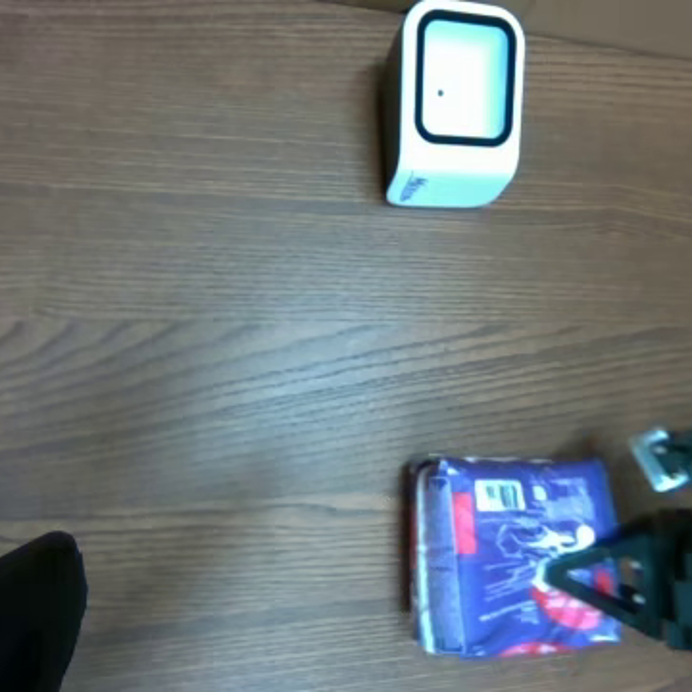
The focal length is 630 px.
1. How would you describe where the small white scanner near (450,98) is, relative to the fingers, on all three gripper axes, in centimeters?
3.3 cm right, 3.8 cm up, 38.2 cm forward.
